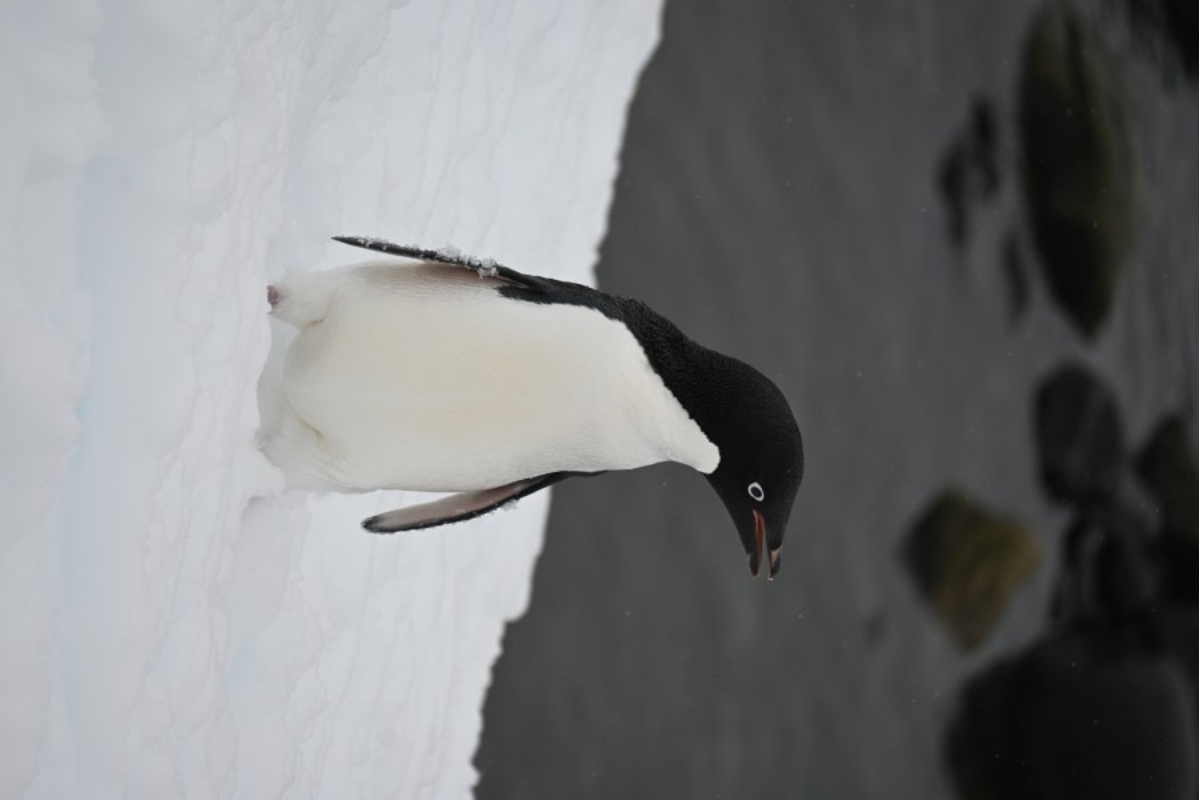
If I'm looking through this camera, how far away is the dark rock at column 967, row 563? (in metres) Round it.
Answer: 4.10
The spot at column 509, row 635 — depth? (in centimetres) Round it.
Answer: 318
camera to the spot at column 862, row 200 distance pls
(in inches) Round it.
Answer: 156
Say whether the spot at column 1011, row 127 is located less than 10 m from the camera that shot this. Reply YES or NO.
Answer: YES.
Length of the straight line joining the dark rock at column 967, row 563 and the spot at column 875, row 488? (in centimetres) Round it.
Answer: 37
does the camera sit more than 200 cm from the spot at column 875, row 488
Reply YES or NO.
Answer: YES.
